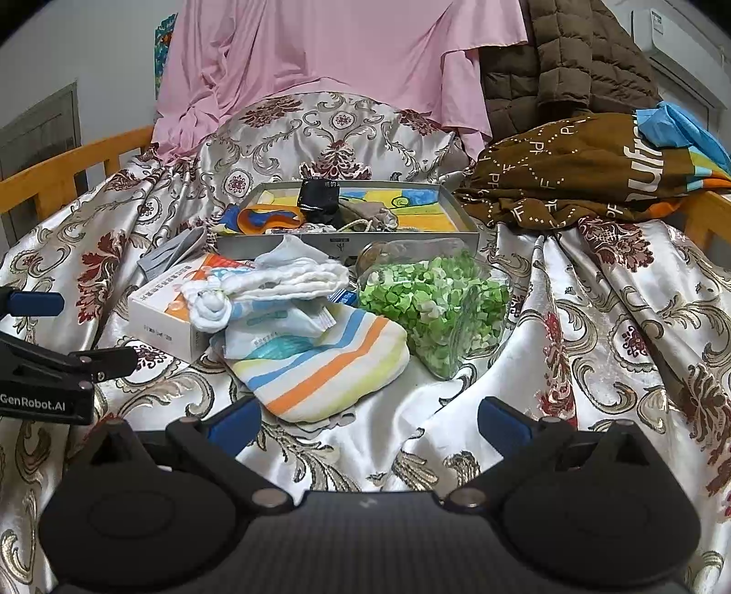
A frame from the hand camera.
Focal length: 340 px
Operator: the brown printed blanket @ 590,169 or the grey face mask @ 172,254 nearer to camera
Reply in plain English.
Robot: Comparing the brown printed blanket @ 590,169 and the grey face mask @ 172,254, the smaller distance from the camera belongs to the grey face mask.
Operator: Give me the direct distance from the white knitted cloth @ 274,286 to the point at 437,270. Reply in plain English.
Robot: The estimated distance from the point at 437,270 to the white knitted cloth @ 274,286 is 16.0 cm.
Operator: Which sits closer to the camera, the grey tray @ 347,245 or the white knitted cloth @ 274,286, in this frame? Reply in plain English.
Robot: In this photo, of the grey tray @ 347,245 and the white knitted cloth @ 274,286, the one closer to the camera is the white knitted cloth.
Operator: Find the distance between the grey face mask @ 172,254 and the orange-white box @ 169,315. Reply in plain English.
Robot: Straight-line distance, the grey face mask @ 172,254 to the orange-white box @ 169,315: 12.0 cm.
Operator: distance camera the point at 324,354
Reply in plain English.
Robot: The point at 324,354 lies at roughly 24.8 cm from the camera.
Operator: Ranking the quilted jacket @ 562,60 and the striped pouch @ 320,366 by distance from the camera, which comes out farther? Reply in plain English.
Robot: Of the quilted jacket @ 562,60 and the striped pouch @ 320,366, the camera is farther from the quilted jacket.
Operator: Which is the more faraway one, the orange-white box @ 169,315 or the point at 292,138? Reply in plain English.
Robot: Between the orange-white box @ 169,315 and the point at 292,138, the object deeper in the scene is the point at 292,138.
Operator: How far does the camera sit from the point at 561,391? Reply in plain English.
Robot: The distance between the lens and the point at 561,391 is 23.3 cm.
